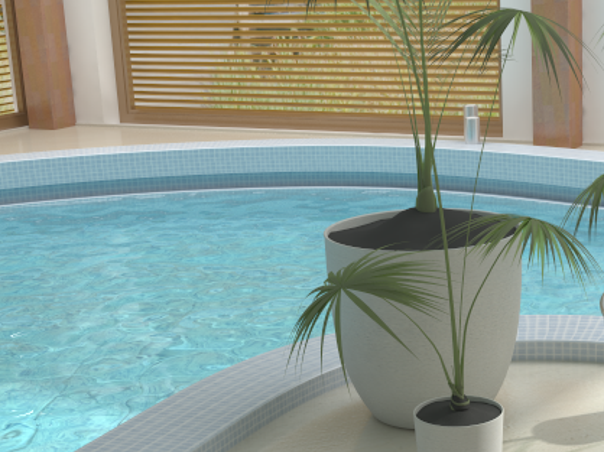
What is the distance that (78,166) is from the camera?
395 inches

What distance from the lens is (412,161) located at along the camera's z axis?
968 centimetres

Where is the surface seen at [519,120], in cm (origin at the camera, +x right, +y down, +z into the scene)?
(172, -84, 1005)

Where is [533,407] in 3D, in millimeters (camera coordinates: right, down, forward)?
(796, 627, 4336)

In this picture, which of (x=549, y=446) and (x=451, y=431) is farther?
(x=549, y=446)

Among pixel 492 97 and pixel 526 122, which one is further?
pixel 492 97

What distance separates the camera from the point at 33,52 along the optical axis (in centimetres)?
1207

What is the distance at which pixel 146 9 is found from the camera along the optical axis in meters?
12.3

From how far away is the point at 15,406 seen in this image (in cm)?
551

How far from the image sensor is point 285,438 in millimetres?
4231

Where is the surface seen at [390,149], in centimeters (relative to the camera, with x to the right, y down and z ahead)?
(68, -58, 975)

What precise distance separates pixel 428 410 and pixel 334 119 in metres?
7.84

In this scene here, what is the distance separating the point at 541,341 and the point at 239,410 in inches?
49.0

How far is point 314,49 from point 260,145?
169 centimetres

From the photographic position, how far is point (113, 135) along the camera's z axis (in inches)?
458

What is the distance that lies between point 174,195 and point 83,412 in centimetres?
477

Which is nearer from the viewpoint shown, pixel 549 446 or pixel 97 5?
pixel 549 446

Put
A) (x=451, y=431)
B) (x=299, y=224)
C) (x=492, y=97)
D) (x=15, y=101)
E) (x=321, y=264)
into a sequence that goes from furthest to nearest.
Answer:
(x=492, y=97) → (x=15, y=101) → (x=299, y=224) → (x=321, y=264) → (x=451, y=431)

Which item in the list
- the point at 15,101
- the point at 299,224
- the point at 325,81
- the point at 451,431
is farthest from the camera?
the point at 15,101

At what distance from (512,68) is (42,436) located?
232 inches

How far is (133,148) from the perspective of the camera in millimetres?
10261

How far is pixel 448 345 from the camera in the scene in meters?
4.01

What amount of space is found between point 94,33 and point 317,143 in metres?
3.04
